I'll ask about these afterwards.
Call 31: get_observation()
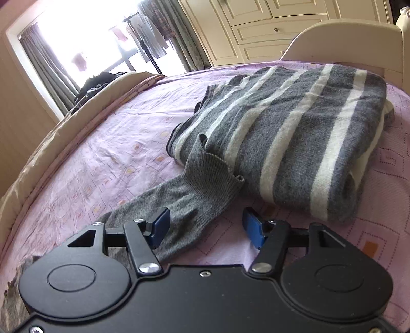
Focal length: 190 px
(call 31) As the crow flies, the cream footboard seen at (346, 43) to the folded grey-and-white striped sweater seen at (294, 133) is 347 mm.
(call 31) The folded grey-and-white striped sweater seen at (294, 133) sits 112 mm from the camera.
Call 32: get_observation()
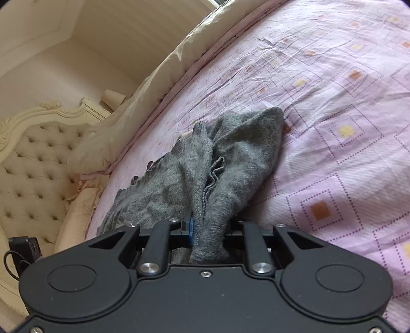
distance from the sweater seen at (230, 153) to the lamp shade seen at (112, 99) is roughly 2026 mm
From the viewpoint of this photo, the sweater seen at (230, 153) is 147 mm away.
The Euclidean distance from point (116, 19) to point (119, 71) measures 790 mm.
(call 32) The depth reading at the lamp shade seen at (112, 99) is 1753 mm.
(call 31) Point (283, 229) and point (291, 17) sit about 1490 mm from each other.
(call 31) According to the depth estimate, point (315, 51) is 298 mm from the camera.
